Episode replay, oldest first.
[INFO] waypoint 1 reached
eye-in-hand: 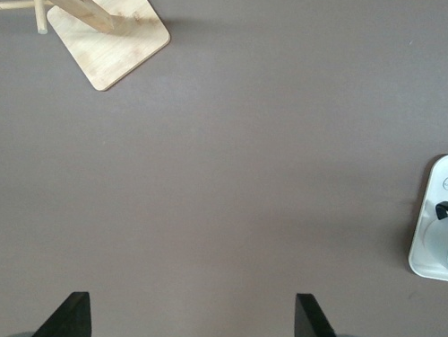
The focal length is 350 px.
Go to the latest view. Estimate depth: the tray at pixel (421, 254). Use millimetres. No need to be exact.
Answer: 621 mm
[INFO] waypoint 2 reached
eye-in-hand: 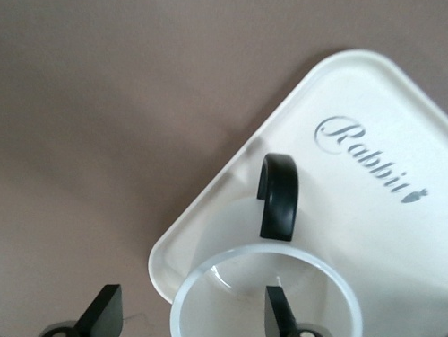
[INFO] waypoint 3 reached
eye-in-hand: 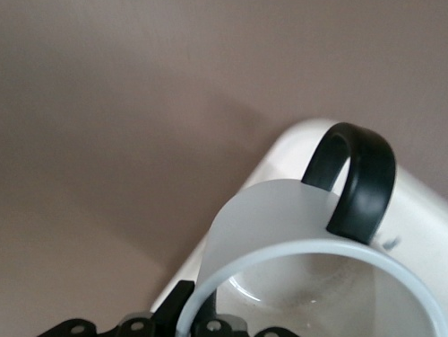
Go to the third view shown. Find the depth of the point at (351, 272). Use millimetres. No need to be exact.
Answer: 172 mm
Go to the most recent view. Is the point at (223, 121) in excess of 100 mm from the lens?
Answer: yes
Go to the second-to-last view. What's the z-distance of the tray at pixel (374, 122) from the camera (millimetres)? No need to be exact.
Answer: 226 mm
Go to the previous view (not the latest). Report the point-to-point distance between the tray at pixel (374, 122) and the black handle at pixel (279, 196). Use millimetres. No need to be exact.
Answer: 100 mm
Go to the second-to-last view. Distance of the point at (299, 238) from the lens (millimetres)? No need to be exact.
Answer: 182 mm
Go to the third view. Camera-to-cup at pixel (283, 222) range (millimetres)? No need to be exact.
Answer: 125 mm
